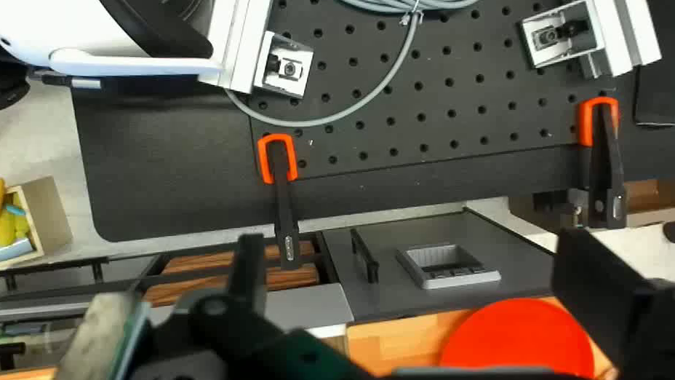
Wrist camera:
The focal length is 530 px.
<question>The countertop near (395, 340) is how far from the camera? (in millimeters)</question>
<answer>633 mm or so.</answer>
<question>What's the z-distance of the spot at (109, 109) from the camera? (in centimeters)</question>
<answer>The spot at (109, 109) sits about 43.6 cm away.</answer>
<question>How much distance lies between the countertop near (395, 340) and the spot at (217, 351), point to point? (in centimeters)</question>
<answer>About 55.8 cm.</answer>
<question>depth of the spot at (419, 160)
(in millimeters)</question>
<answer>I'd estimate 461 mm.</answer>
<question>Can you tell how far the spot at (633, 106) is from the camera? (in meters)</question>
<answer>The camera is 0.487 m from the spot at (633, 106).</answer>
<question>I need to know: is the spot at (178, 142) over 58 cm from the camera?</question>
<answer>No.</answer>
